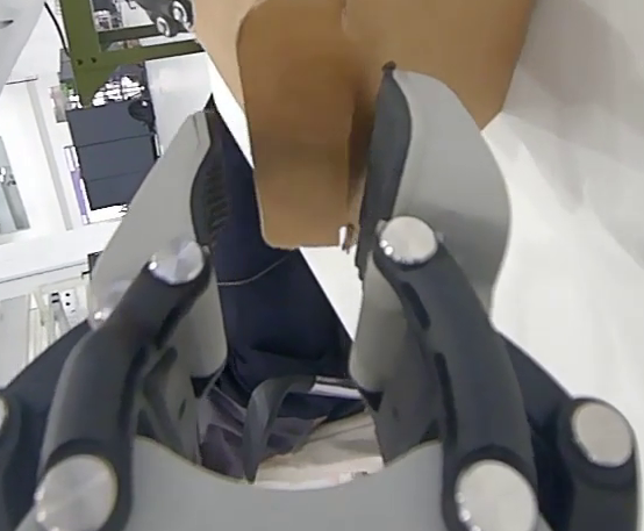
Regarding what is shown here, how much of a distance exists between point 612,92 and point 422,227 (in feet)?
0.29

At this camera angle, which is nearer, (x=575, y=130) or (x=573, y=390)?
(x=575, y=130)

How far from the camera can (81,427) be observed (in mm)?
66

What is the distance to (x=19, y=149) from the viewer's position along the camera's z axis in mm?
5782

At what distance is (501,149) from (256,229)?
0.56m

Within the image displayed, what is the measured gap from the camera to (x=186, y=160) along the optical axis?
4.33 inches

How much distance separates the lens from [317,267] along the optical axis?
451mm

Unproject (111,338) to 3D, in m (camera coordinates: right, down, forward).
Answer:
(-0.028, 0.009, 0.076)

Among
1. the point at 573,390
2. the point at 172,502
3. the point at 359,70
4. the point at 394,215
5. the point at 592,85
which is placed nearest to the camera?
the point at 172,502

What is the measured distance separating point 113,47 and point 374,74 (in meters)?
1.01

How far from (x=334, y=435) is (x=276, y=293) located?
0.32 metres

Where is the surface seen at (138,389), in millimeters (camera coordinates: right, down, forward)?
(-23, 15, 72)

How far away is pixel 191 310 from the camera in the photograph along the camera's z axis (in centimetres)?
8.3

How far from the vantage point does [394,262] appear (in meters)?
0.08

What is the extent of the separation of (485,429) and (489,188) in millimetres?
42

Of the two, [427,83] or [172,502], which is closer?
[172,502]

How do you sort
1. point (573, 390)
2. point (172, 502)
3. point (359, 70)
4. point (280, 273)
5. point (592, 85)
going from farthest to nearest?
point (280, 273), point (573, 390), point (592, 85), point (359, 70), point (172, 502)

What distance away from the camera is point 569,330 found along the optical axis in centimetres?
19.3

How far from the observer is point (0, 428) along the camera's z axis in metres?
0.07

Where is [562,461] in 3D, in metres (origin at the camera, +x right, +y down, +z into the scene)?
(0.027, 0.022, 0.071)

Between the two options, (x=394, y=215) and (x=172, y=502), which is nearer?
(x=172, y=502)

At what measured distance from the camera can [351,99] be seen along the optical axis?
115mm

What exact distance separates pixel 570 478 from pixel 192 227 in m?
0.07
